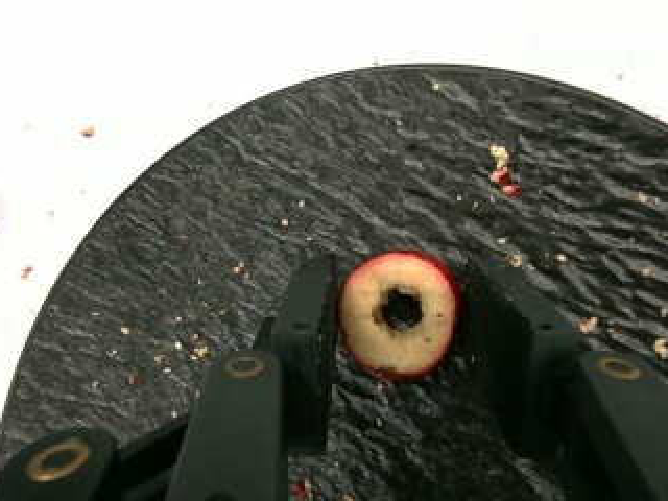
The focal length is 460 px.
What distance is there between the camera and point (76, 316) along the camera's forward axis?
0.132 metres

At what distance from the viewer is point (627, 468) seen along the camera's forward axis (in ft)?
0.152

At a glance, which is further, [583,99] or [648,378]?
[583,99]

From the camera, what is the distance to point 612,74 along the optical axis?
0.396ft

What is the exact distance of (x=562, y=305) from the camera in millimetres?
104

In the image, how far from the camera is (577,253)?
0.338ft

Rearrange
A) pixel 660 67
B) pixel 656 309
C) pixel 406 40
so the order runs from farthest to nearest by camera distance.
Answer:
pixel 406 40 > pixel 660 67 > pixel 656 309

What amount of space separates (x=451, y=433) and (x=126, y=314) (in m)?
0.094

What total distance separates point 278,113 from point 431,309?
7.0 centimetres

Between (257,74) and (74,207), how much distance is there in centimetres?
8.0

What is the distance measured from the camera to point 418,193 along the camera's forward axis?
0.115 m

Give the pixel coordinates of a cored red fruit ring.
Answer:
[370, 314]

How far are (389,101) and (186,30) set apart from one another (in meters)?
0.091

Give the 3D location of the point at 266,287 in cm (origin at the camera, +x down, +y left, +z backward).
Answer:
(1.0, 1.8, -12.7)

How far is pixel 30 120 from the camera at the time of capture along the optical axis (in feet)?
0.581

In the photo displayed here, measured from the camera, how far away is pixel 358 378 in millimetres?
118

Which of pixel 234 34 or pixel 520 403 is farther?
pixel 234 34

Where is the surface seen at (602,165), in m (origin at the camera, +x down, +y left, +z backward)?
(-0.020, -0.062, -0.100)
